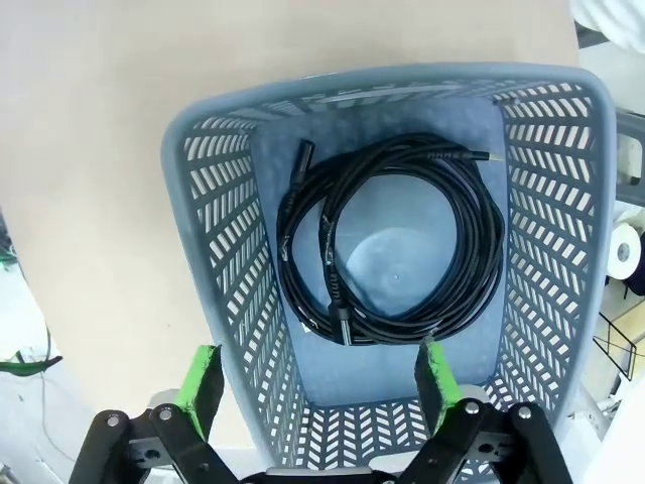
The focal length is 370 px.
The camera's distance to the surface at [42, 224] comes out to thirty centimetres.
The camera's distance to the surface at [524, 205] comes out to twenty-five centimetres.
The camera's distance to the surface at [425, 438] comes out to thirty centimetres.
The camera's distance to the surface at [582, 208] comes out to seventeen centimetres.
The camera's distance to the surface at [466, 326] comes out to thirty-one centimetres.
